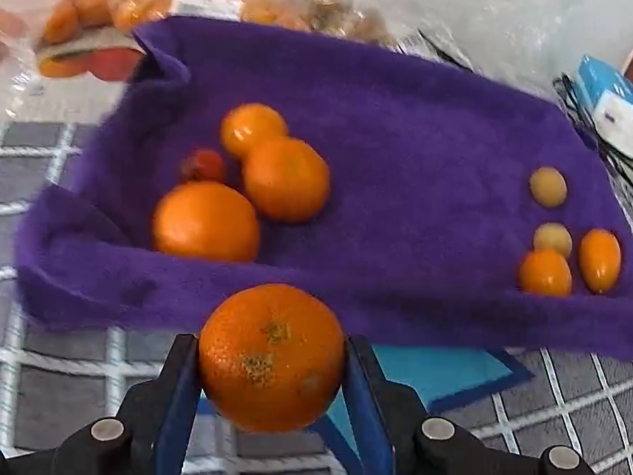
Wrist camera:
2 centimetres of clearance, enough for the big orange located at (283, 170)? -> Nope
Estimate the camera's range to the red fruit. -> 20.0 centimetres
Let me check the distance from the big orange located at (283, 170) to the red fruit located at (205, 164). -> 3.8 centimetres
